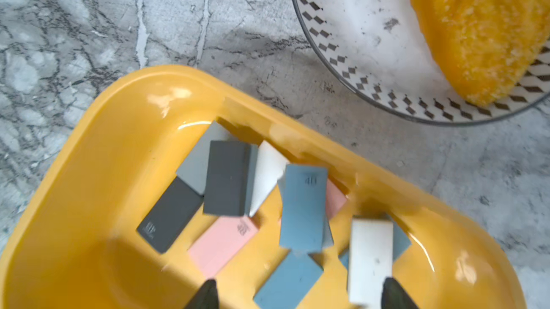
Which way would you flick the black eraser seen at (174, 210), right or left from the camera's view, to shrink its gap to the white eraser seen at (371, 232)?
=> right
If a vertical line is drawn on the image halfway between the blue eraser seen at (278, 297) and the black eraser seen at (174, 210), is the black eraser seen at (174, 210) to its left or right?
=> left
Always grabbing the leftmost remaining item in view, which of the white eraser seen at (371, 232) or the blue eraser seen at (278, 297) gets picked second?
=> the white eraser
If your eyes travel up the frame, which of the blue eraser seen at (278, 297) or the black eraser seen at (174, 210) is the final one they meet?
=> the black eraser
